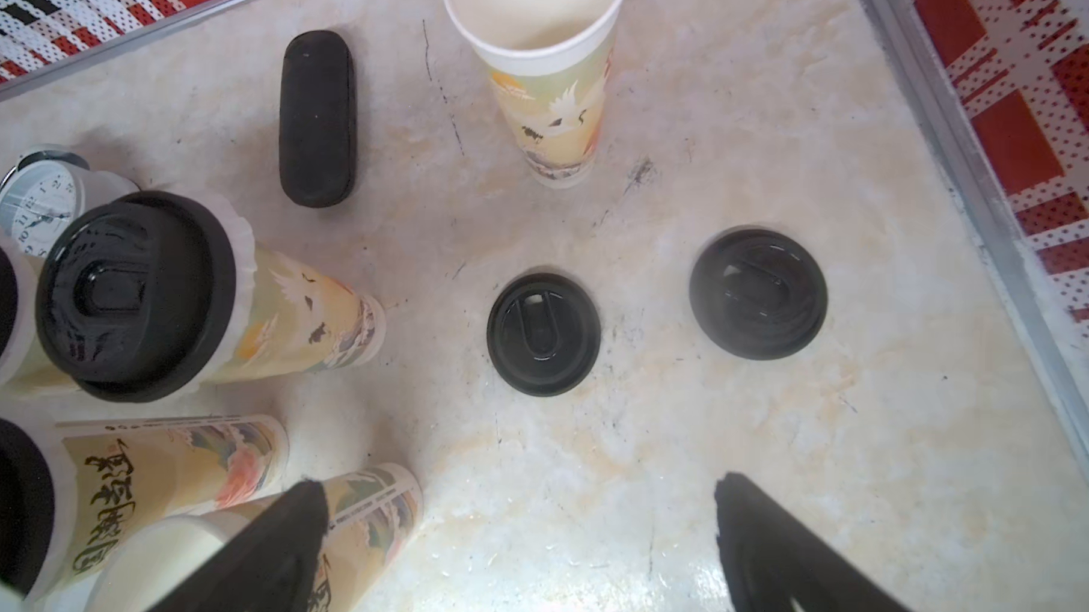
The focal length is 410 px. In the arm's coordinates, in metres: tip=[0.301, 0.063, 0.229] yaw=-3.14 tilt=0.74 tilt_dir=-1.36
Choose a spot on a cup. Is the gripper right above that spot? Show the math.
Cup: pixel (172, 308)
Going straight down, the gripper lands at: (572, 434)
Error right in the picture ≈ -0.153 m
Error up in the picture ≈ 0.057 m
Picture right, in the arm's axes = (cos(yaw), sin(yaw)) = (cos(-3.14), sin(-3.14)) = (-1.000, -0.002)
Picture up, in the arm's axes = (-sin(yaw), cos(yaw)) = (0.002, -1.000)
Move = error right · picture right + error up · picture up = -0.153 · (-1.000, -0.002) + 0.057 · (0.002, -1.000) = (0.153, -0.057) m
New position = tip + move = (0.301, 0.063) + (0.153, -0.057) = (0.454, 0.006) m
Length of the move = √(0.153² + (-0.057)²) = 0.163 m
Lined up (within 0.02 m)? 0.163 ≥ 0.02, so no
